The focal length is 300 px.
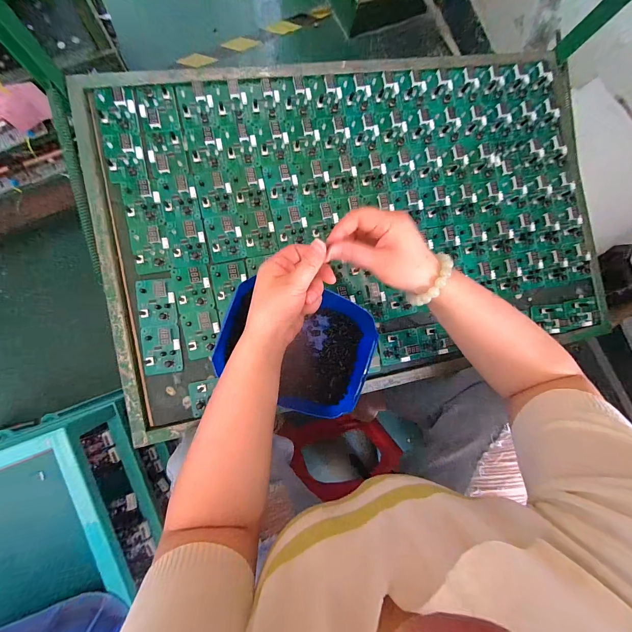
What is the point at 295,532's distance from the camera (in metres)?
0.264

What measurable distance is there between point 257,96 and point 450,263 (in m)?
0.412

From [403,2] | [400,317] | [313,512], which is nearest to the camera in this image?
[313,512]

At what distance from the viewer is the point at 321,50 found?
1.099 metres

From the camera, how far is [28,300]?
97.3 centimetres

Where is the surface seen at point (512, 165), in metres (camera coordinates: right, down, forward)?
(0.361, -0.275, 0.546)

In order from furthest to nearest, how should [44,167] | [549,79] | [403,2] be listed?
[403,2] > [44,167] > [549,79]

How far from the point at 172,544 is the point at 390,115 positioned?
2.149ft

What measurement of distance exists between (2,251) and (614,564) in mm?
1342

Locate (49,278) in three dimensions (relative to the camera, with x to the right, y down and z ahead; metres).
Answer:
(-0.899, -0.126, 1.007)

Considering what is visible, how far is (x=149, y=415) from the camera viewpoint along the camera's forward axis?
438 millimetres

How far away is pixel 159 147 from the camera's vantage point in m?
0.453

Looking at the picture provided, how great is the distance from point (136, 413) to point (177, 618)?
282mm

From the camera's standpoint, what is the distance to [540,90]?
1.853ft

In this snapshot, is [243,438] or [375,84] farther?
[375,84]

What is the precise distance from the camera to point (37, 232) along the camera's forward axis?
957 millimetres

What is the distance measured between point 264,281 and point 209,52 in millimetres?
1130

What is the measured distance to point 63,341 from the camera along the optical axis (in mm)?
1069

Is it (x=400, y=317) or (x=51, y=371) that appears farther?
(x=51, y=371)

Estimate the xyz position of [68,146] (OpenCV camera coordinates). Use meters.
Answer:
(-0.365, -0.250, 0.439)

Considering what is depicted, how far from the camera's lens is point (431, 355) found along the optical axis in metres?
0.506

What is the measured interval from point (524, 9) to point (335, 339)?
1.233 meters

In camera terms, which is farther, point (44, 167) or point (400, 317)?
point (44, 167)
